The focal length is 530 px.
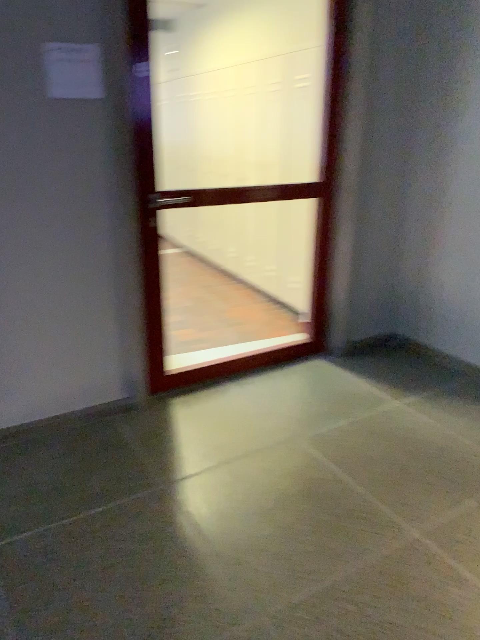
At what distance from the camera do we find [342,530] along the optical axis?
6.36ft

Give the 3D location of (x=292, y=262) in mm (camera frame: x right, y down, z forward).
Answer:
(418, -394, 4145)

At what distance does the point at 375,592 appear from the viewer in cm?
169

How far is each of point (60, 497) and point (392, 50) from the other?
9.39 feet

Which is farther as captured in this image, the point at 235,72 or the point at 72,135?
the point at 235,72

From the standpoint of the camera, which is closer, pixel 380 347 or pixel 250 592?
pixel 250 592

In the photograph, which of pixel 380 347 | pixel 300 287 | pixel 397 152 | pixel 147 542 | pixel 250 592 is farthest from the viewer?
pixel 300 287

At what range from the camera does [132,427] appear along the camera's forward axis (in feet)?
8.55

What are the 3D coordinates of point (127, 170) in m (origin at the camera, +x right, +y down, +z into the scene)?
(-0.50, -0.64, 2.38)

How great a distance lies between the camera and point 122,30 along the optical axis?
86.3 inches

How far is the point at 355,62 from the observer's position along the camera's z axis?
2.85 metres

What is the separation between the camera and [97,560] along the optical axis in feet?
5.91

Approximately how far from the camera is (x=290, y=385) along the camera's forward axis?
10.0 feet

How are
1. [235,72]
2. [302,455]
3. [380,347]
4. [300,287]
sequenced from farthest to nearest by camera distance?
[235,72] > [300,287] > [380,347] > [302,455]

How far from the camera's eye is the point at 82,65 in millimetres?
2188

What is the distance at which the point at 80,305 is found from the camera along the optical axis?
2.49 m

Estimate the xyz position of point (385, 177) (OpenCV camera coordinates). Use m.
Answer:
(0.90, -0.83, 3.26)

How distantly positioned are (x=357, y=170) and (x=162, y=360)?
156 centimetres

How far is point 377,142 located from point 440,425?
5.40 ft

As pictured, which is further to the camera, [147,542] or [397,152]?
[397,152]

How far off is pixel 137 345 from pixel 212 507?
946 millimetres

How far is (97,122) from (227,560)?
1.82 m

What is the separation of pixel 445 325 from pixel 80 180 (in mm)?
2312
